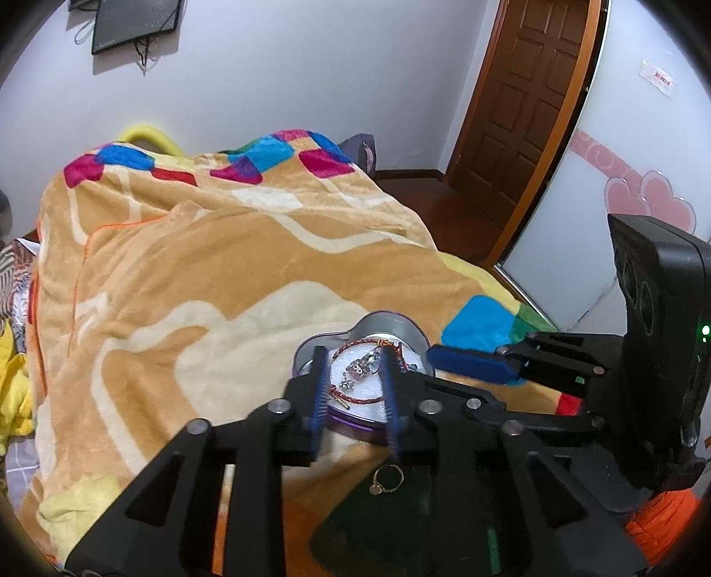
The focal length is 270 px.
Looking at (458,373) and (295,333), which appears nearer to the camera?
(458,373)

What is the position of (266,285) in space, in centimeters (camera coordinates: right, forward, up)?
(-8.0, 23.5, 0.1)

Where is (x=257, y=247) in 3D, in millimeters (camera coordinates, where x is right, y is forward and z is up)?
(-96, 254, 38)

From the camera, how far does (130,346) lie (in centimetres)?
16.4

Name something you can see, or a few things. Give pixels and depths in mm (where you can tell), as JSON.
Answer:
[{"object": "heart-shaped tin", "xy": [391, 326], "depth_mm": 210}, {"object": "orange patterned blanket", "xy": [187, 275], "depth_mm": 213}, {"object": "gold ring", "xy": [388, 480]}, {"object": "brown door", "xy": [525, 102], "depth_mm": 1201}]

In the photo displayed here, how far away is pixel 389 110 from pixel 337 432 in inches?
69.16

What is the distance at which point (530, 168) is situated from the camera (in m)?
1.367

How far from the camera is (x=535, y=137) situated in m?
1.255

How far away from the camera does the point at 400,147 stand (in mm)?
1715

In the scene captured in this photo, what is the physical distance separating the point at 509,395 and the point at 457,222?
5.393 feet

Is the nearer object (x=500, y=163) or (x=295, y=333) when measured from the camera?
(x=295, y=333)

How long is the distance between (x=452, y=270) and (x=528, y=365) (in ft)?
0.619

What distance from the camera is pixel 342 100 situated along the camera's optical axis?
125.1 centimetres

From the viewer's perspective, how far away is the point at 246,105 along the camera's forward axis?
1012mm

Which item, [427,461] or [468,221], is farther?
[468,221]

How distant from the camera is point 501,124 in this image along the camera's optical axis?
4.674ft

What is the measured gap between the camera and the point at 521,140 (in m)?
1.352

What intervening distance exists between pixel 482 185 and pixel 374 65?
3.685 feet
